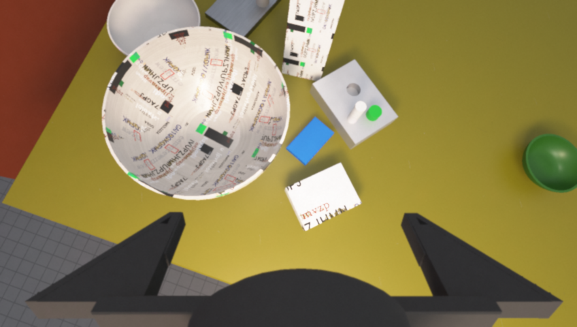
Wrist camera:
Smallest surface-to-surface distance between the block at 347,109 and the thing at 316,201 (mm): 32
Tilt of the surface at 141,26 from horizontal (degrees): 39
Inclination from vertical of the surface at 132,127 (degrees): 30
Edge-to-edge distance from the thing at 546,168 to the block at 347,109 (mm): 177
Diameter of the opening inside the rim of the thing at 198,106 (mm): 190
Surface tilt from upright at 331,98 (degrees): 90
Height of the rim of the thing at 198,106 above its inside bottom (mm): 90
